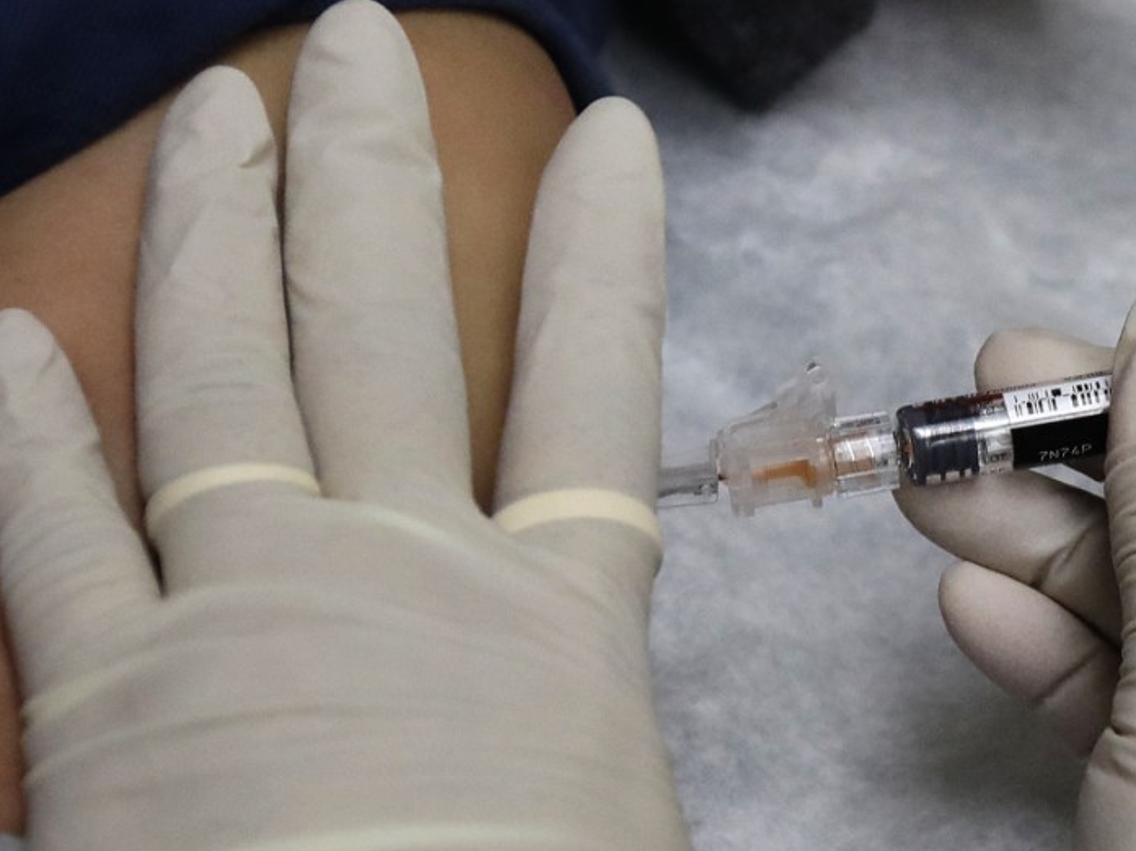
**Please, the length of the clear plastic syringe hub?**
30 mm

**Find the real distance, not the image one, between the clear plastic syringe hub seen at (802, 449) and the syringe barrel seen at (1034, 426).**
35 mm

**distance camera the clear plastic syringe hub**
318 mm

